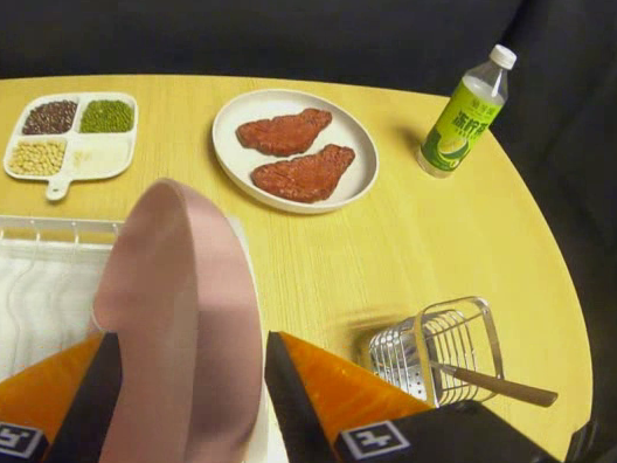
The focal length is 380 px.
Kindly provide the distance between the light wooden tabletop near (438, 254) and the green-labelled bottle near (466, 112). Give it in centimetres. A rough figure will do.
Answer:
It comes to 19 cm.
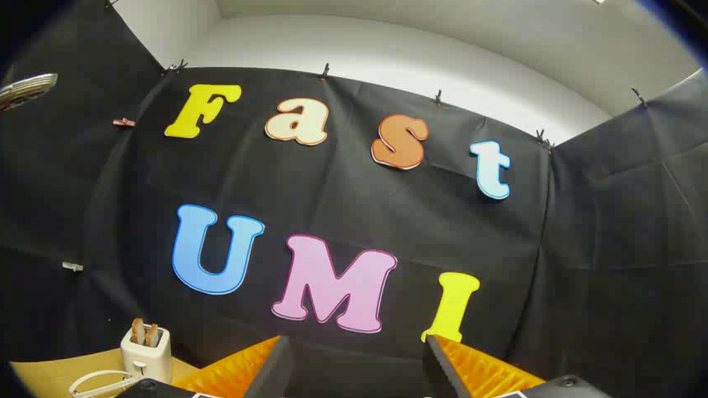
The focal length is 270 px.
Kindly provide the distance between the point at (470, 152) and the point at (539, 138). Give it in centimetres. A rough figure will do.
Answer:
It comes to 49 cm.
